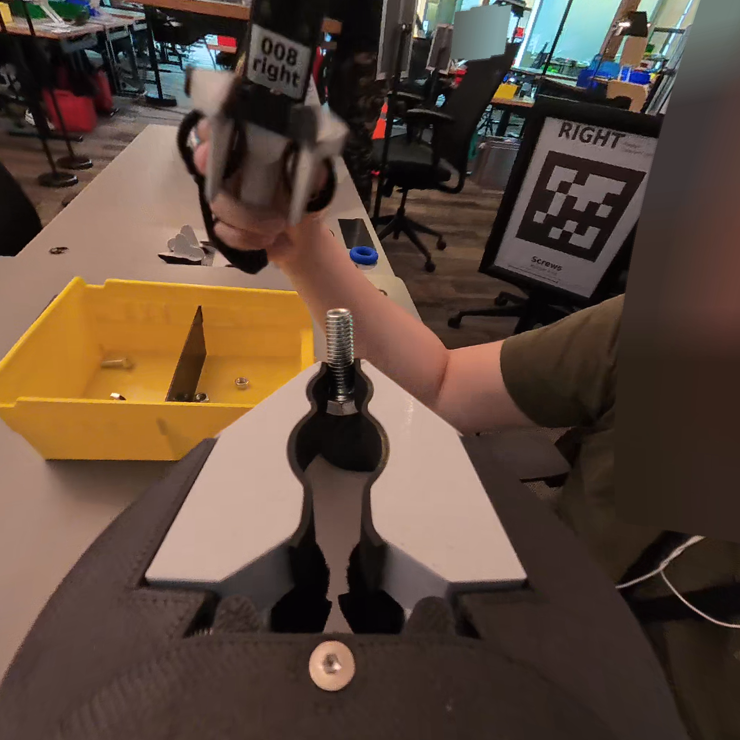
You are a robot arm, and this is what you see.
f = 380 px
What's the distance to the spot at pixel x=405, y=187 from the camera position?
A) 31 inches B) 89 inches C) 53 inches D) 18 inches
B
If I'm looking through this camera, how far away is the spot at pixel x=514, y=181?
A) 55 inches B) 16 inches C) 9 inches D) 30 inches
D
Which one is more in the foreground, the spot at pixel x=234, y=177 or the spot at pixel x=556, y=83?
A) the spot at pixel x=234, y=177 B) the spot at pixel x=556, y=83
A
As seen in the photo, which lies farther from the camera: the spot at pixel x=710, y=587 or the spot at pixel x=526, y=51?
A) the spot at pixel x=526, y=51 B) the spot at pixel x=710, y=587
A
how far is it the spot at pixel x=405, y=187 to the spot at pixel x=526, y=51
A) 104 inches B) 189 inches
B
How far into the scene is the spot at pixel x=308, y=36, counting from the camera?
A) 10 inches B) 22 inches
A
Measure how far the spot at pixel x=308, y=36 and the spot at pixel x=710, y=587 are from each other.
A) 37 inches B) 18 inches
B
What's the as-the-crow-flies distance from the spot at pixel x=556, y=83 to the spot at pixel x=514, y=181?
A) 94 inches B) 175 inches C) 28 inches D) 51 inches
B
